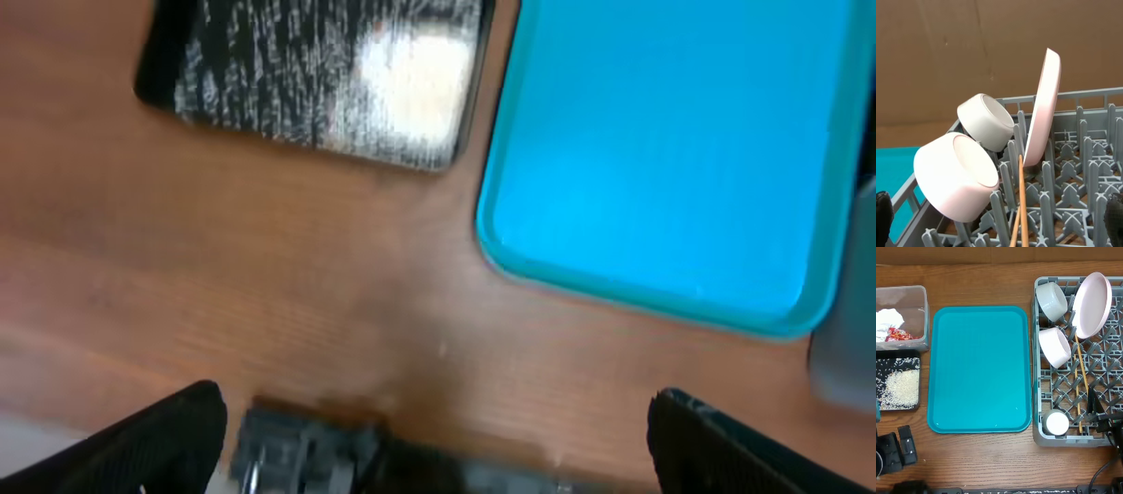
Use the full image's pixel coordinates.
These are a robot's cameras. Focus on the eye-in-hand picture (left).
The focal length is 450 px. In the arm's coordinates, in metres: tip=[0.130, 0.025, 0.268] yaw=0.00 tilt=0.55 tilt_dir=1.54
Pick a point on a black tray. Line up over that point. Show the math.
Black tray: pixel (321, 76)
Spot straight below the gripper: (430, 320)
Gap right in the image ~ -0.097 m
Gap up in the image ~ 0.207 m
Image right, in the arm's axes = (cos(yaw), sin(yaw)) = (cos(0.00), sin(0.00)) = (1.000, 0.000)
Image up, in the arm's axes = (-sin(yaw), cos(yaw)) = (0.000, 1.000)
Move = gap right * image right + gap up * image up = -0.097 * (1.000, 0.000) + 0.207 * (0.000, 1.000) = (-0.097, 0.207) m
Goal = tip + move = (0.130, 0.025) + (-0.097, 0.207) = (0.033, 0.232) m
Distance to move = sqrt((-0.097)**2 + 0.207**2) = 0.229 m
Lined up to begin with (within 0.02 m)? 0.229 >= 0.02, so no
